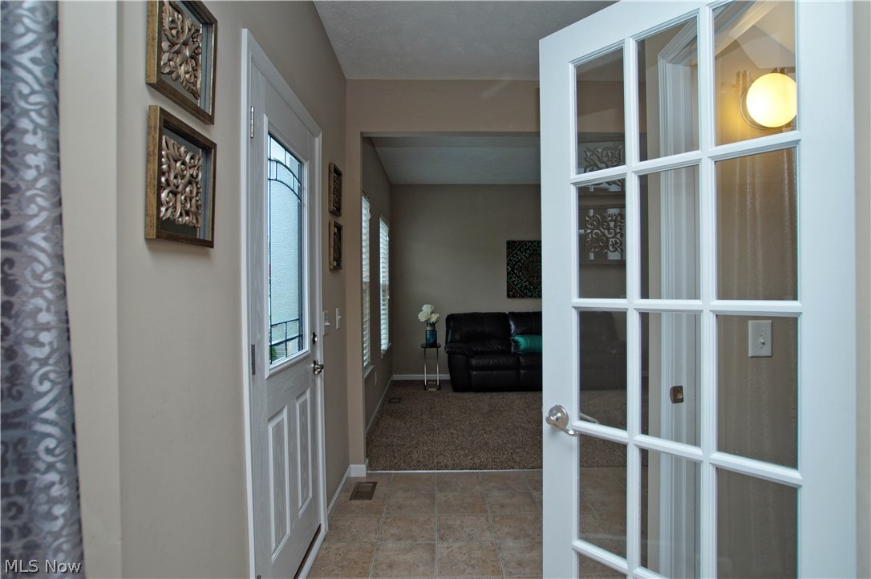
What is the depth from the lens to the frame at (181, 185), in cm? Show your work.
Edge pixels: (162, 107), (158, 240)
Physical size across the line of sight: about 31.5 cm
Size in the image = sqrt((162 - 158)^2 + (240 - 107)^2) = 133 px
Focal length: about 460 px
Depth = focal length * physical size / size in the image = 460 * 31.5 / 133 = 108.9 cm
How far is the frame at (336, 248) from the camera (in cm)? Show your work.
Edge pixels: (335, 221), (335, 270)
Physical size across the line of sight: about 30.0 cm
Size in the image = 270 - 221 = 49 px
Depth = focal length * physical size / size in the image = 460 * 30.0 / 49 = 281.6 cm
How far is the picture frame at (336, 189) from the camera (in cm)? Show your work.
Edge pixels: (335, 164), (335, 216)
Physical size across the line of sight: about 31.6 cm
Size in the image = 216 - 164 = 52 px
Depth = focal length * physical size / size in the image = 460 * 31.6 / 52 = 279.5 cm
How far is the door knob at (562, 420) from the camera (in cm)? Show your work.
Edge pixels: (545, 417), (578, 434)
Physical size across the line of sight: about 10.8 cm
Size in the image = sqrt((578 - 545)^2 + (434 - 417)^2) = 37 px
Depth = focal length * physical size / size in the image = 460 * 10.8 / 37 = 134.3 cm
